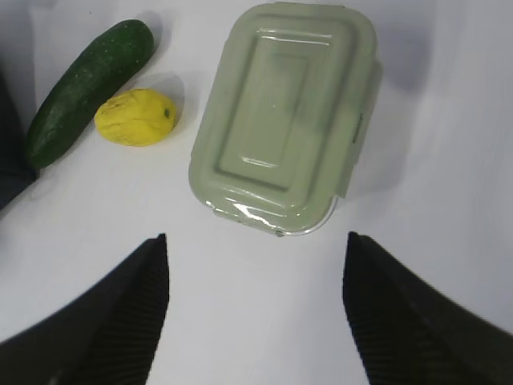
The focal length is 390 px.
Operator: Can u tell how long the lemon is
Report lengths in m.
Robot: 0.07 m
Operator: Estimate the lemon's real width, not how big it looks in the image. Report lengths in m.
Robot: 0.05 m
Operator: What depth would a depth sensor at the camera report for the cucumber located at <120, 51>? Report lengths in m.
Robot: 0.34 m
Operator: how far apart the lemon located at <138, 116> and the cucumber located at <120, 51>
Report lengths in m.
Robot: 0.07 m
